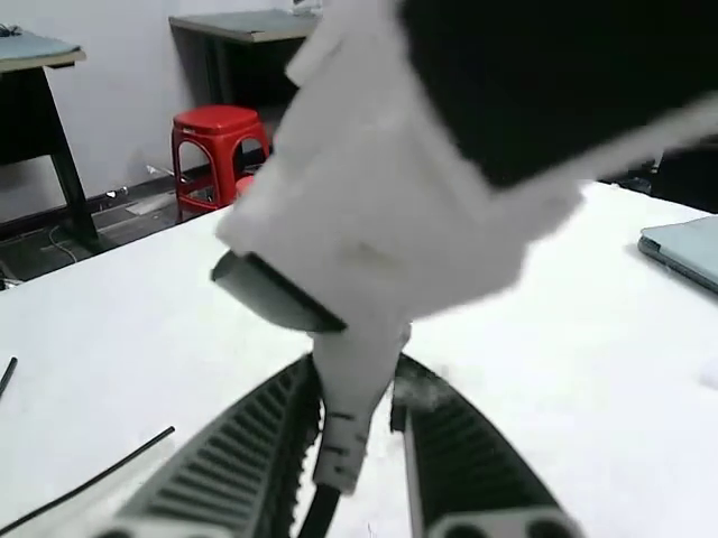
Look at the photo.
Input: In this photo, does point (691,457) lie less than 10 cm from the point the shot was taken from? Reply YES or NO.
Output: NO
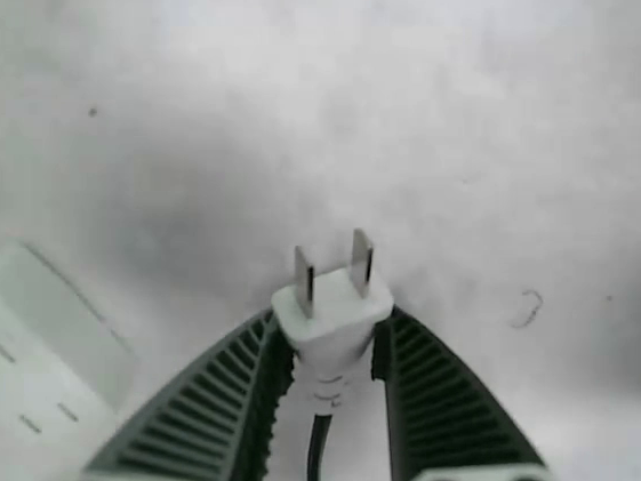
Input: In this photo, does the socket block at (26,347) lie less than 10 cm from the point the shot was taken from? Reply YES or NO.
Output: NO
